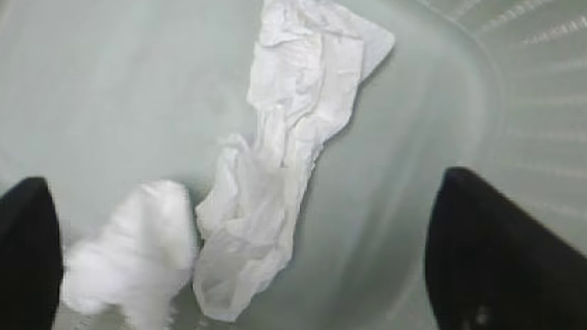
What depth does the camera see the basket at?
Close to 213 mm.
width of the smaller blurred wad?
It's about 36 mm across.
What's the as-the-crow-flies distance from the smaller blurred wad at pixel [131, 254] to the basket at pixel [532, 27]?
My estimate is 145 mm.
